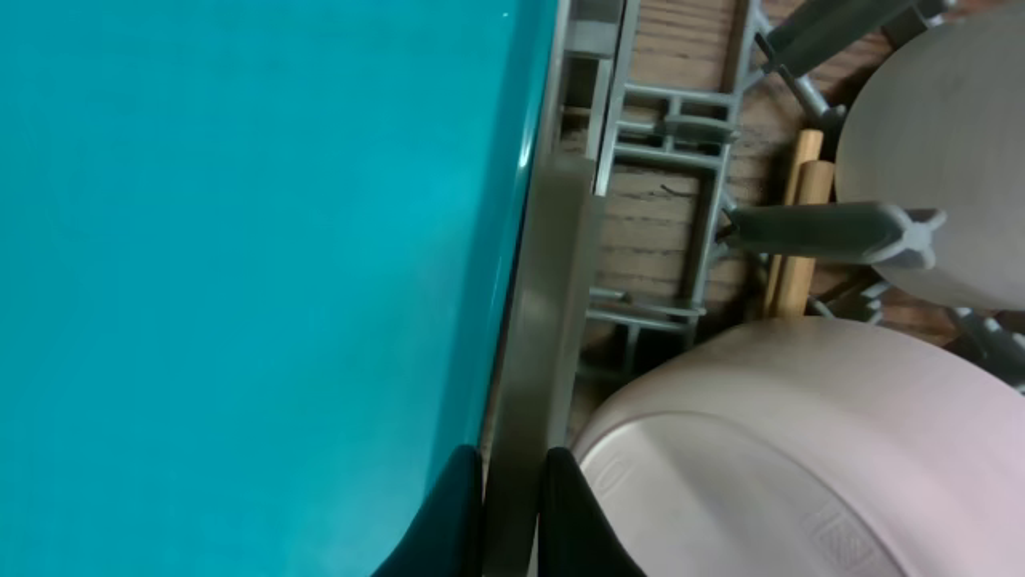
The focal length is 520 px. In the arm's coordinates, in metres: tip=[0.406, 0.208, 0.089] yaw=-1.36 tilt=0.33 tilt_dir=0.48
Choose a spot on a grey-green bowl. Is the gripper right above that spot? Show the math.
Grey-green bowl: at (945, 177)
Going straight down, the gripper lands at: (507, 476)
Gap right in the image ≈ 0.090 m
Gap up in the image ≈ 0.056 m
Image right, in the arm's axes = (cos(yaw), sin(yaw)) = (cos(-1.36), sin(-1.36)) = (0.209, -0.978)
Image up, in the arm's axes = (-sin(yaw), cos(yaw)) = (0.978, 0.209)
Move = gap right · image right + gap up · image up = 0.090 · (0.209, -0.978) + 0.056 · (0.978, 0.209) = (0.074, -0.076) m
Target = tip + move = (0.406, 0.208) + (0.074, -0.076) = (0.480, 0.132) m
Distance to move = √(0.074² + (-0.076)²) = 0.106 m
Lined up (within 0.02 m)? 0.106 ≥ 0.02, so no
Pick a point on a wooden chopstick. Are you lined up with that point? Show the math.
Wooden chopstick: at (812, 185)
Going straight down, the gripper lands at: (507, 476)
Gap right in the image ≈ 0.081 m
Gap up in the image ≈ 0.058 m
Image right, in the arm's axes = (cos(yaw), sin(yaw)) = (cos(-1.36), sin(-1.36)) = (0.209, -0.978)
Image up, in the arm's axes = (-sin(yaw), cos(yaw)) = (0.978, 0.209)
Move = gap right · image right + gap up · image up = 0.081 · (0.209, -0.978) + 0.058 · (0.978, 0.209) = (0.074, -0.067) m
Target = tip + move = (0.406, 0.208) + (0.074, -0.067) = (0.480, 0.141) m
Distance to move = √(0.074² + (-0.067)²) = 0.100 m
Lined up (within 0.02 m)? 0.100 ≥ 0.02, so no
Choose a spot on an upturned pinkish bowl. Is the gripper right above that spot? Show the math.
Upturned pinkish bowl: at (803, 449)
Going straight down, the gripper lands at: (507, 476)
Gap right in the image ≈ 0.051 m
Gap up in the image ≈ 0.009 m
Image right, in the arm's axes = (cos(yaw), sin(yaw)) = (cos(-1.36), sin(-1.36)) = (0.209, -0.978)
Image up, in the arm's axes = (-sin(yaw), cos(yaw)) = (0.978, 0.209)
Move = gap right · image right + gap up · image up = 0.051 · (0.209, -0.978) + 0.009 · (0.978, 0.209) = (0.019, -0.048) m
Target = tip + move = (0.406, 0.208) + (0.019, -0.048) = (0.425, 0.160) m
Distance to move = √(0.019² + (-0.048)²) = 0.052 m
Lined up (within 0.02 m)? 0.052 ≥ 0.02, so no
